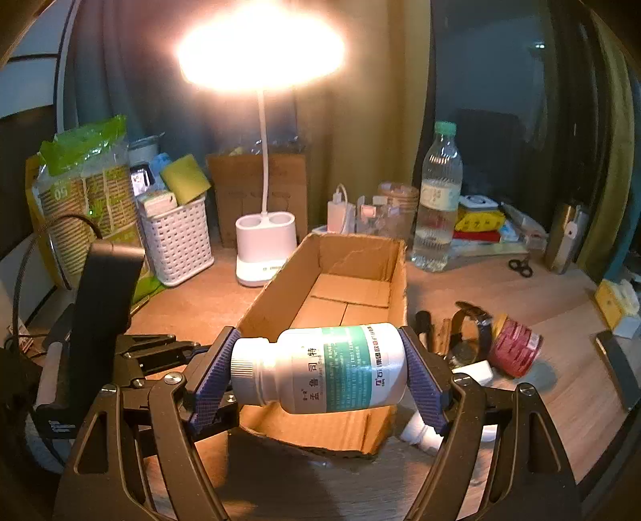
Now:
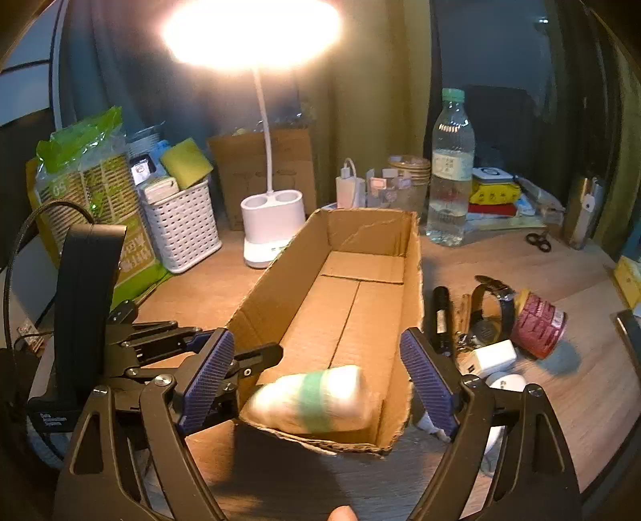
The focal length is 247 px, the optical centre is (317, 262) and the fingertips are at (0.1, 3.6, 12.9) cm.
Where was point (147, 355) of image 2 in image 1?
[148, 366]
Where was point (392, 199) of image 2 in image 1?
[380, 226]
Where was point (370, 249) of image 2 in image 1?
[358, 273]
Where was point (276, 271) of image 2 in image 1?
[270, 291]
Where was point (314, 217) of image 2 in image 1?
[307, 241]
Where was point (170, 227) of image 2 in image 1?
[166, 240]
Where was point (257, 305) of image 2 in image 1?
[253, 323]
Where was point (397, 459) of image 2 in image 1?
[381, 468]
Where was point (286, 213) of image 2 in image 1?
[279, 235]
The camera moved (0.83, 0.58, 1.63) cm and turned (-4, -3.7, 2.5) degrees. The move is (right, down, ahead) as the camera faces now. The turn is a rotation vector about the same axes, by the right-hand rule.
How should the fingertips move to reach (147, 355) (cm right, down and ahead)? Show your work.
In image 1: (148, 366)
Lens distortion: noticeable, but triangulation still works here
Corrected for the turn = (148, 366) rotated by (4, 3.7, -2.5) degrees = (178, 349)
Disparity in x = 178 - 147 = 31 px
Pixels from centre = 178 - 317 = -139 px
Depth = (focal length × move right - pixels from centre × move ahead) / disparity = (247 × 0.83 - (-139) × 1.63) / 31 = (205.01 - (-226.57)) / 31 = 431.58 / 31 = 13.9 cm
Right of the camera ≈ -12.3 cm
Down from the camera ≈ 6.8 cm
Offset = (right, down, depth) - fingertips = (-12.3, 6.8, 13.9) - (0.1, 3.6, 12.9) = (-12.4, 3.2, 1.0) cm
Would the fingertips close on that exact spot? no
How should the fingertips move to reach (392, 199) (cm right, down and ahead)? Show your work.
In image 1: (380, 226)
Lens distortion: small
Corrected for the turn = (380, 226) rotated by (4, 3.7, -2.5) degrees = (396, 204)
Disparity in y = 204 - 199 = 5 px, too small to triangulate
Depth ≈ 31.6 cm
Right of the camera ≈ 10.2 cm
Down from the camera ≈ -8.4 cm
Offset = (right, down, depth) - fingertips = (10.2, -8.4, 31.6) - (0.1, 3.6, 12.9) = (10.1, -12.0, 18.7) cm
Would the fingertips close on that exact spot? no
